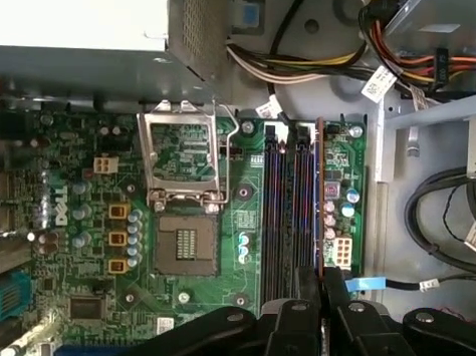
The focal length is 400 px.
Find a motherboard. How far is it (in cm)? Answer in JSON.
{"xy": [145, 224], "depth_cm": 26.5}
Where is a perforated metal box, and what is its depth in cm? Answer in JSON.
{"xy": [108, 11], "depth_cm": 11.9}
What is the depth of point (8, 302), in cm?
24.8
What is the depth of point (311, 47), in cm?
27.1
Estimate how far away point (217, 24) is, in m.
0.212
